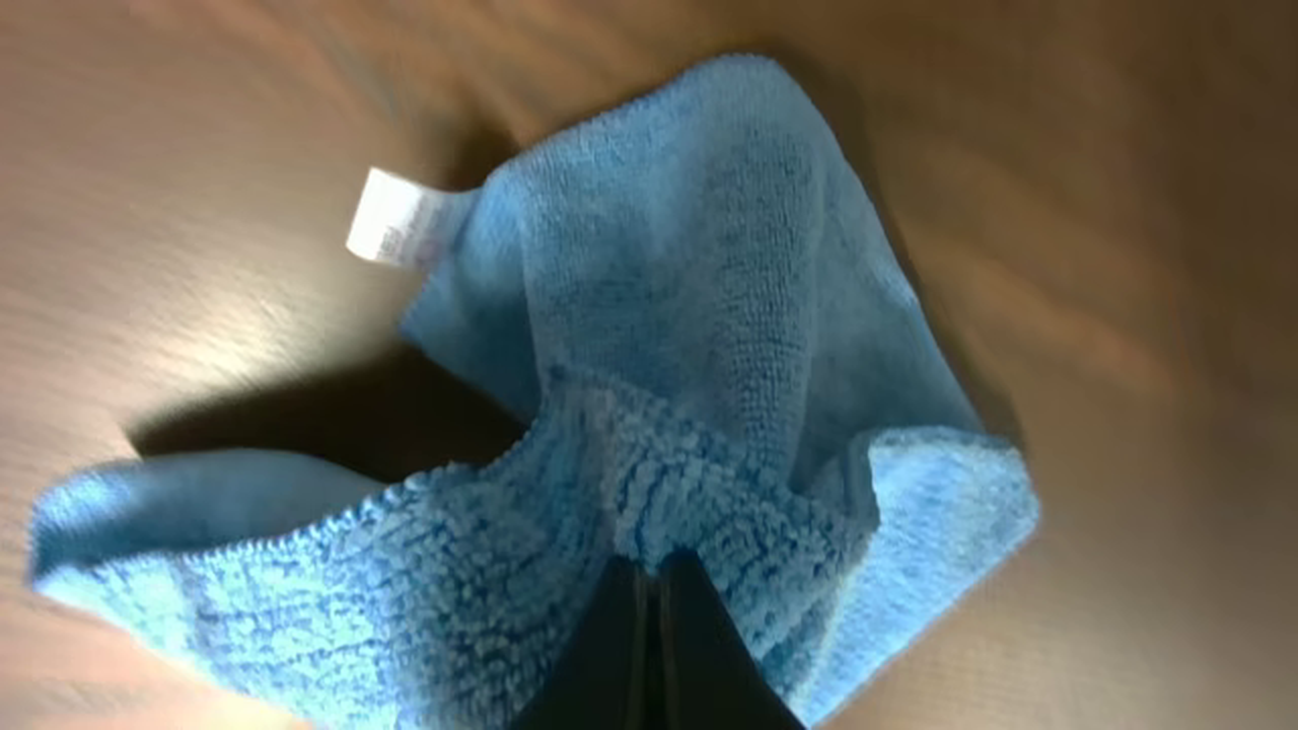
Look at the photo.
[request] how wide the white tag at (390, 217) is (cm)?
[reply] That'd be about 2.6 centimetres.
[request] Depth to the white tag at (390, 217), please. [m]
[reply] It's 0.176 metres away.
